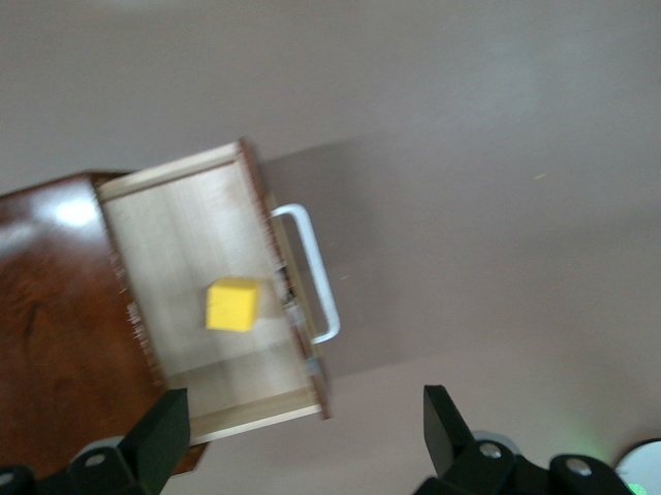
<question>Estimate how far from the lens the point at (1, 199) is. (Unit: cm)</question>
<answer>39.7</answer>
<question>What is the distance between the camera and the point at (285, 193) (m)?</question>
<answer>0.590</answer>
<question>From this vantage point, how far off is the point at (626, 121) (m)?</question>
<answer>0.543</answer>
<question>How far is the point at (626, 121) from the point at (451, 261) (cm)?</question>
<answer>30.2</answer>
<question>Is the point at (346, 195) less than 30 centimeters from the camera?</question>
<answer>No</answer>
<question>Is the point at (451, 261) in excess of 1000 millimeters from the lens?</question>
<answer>No</answer>
